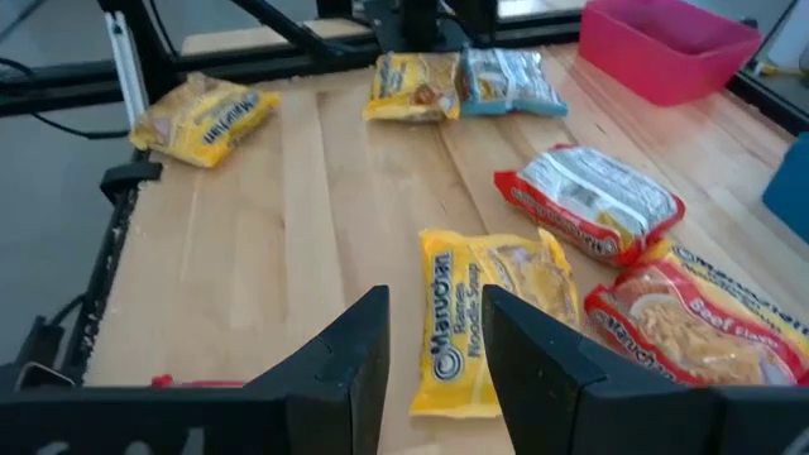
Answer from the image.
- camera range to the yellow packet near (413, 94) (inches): 18.4
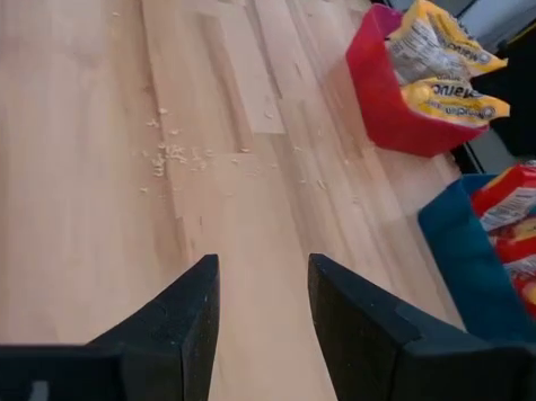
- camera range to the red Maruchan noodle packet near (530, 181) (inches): 12.0
